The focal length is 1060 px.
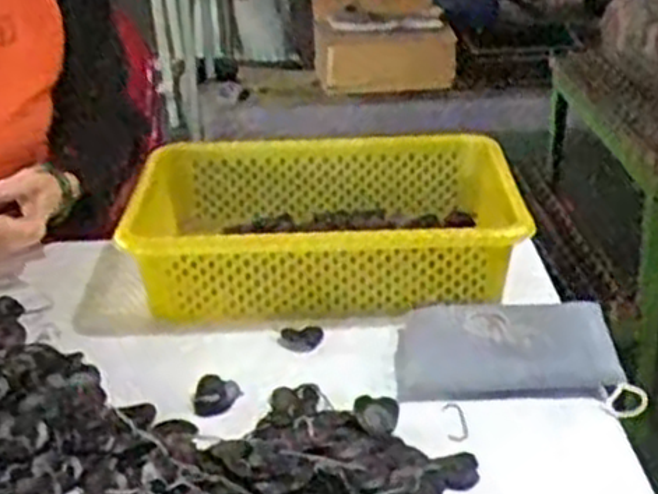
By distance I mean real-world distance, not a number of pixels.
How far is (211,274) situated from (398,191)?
0.289 metres

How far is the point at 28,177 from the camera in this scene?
96.0 cm

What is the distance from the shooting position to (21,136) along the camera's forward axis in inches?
45.03

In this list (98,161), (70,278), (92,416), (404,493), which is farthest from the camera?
(98,161)

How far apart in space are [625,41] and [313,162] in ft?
6.185

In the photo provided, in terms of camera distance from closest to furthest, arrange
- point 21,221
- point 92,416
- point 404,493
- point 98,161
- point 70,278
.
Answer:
point 404,493, point 92,416, point 21,221, point 70,278, point 98,161

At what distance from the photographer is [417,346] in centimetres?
86.1

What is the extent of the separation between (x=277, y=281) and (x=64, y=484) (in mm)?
274

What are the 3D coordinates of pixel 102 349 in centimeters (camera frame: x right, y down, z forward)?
(-18.8, 8.6, 89.1)

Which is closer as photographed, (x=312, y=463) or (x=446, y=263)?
(x=312, y=463)

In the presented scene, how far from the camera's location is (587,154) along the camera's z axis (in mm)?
2096

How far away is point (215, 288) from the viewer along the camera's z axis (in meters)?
0.930

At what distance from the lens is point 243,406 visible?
0.823 metres

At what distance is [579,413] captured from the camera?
783 mm

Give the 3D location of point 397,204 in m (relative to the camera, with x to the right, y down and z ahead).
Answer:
(0.074, -0.046, 1.135)

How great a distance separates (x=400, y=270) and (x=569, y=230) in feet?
3.528

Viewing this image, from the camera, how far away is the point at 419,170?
1146mm

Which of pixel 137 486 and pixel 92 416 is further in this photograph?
pixel 92 416

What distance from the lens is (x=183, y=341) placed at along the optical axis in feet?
2.972

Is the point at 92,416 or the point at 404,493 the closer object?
the point at 404,493

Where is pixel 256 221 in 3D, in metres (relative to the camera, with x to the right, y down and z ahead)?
(-0.077, -0.027, 1.125)

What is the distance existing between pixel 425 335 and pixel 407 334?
0.022 metres

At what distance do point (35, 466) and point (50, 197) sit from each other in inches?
13.40
